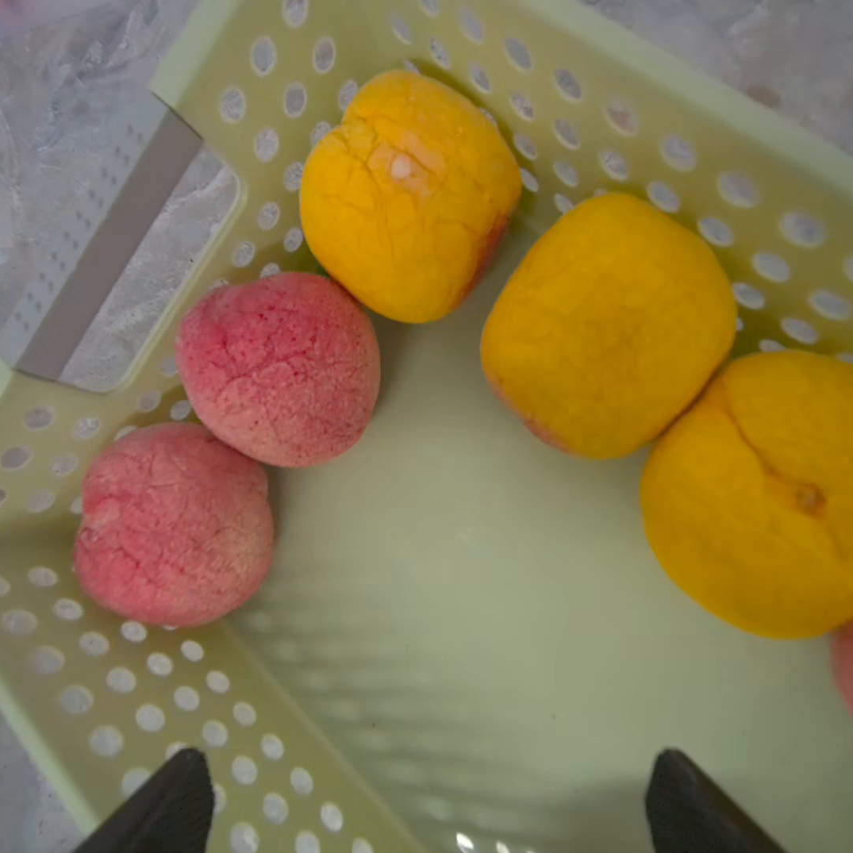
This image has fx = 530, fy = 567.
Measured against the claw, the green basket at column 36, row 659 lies left.
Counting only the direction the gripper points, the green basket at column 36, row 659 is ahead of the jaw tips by 0.06 meters.
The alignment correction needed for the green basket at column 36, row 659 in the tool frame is 0.12 meters left and 0.03 meters down.
